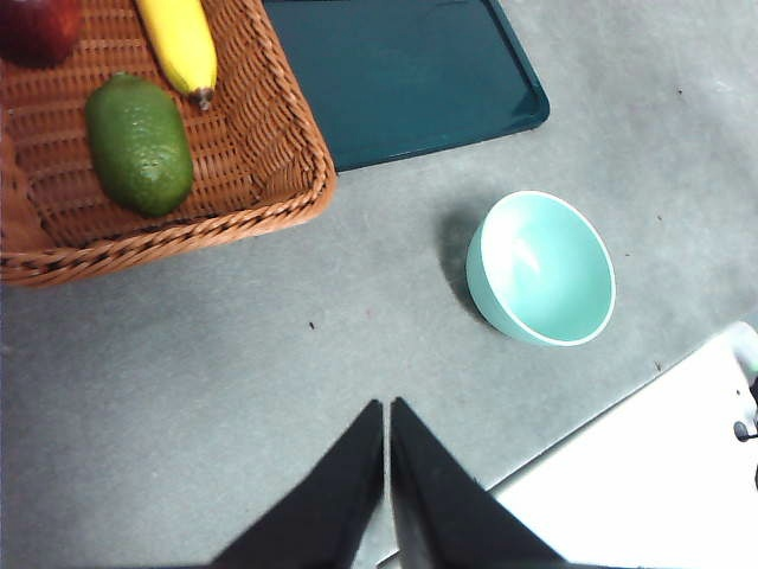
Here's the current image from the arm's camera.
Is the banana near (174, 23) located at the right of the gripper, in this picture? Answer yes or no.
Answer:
no
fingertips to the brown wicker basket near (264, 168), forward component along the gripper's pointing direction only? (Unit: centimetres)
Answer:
26.3 cm
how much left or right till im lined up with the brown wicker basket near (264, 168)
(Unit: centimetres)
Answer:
8.4 cm to the left
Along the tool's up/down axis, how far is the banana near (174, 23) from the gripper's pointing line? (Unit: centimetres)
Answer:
10.6 cm up
